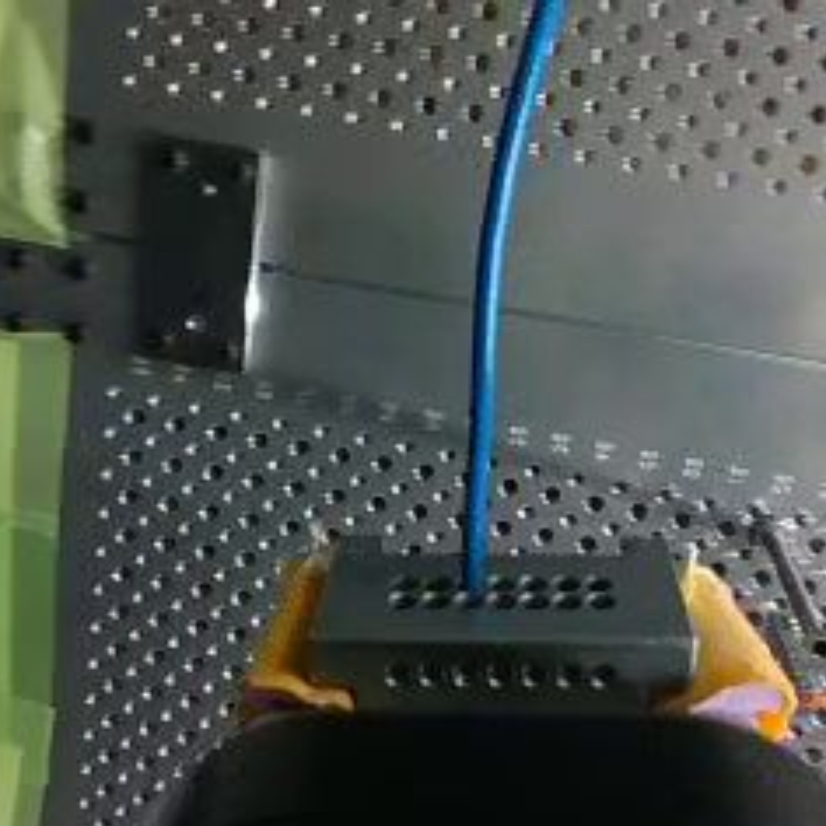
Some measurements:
Prompt: Planning a pinch grasp on the black plate: how wide is it? [inches]
Response: About 2.1 inches.

Prompt: How far away from the viewer does the black plate sit? [inches]
Response: About 18.6 inches.

Prompt: What's the span of the black plate along its longest direction? [inches]
Response: About 3.9 inches.

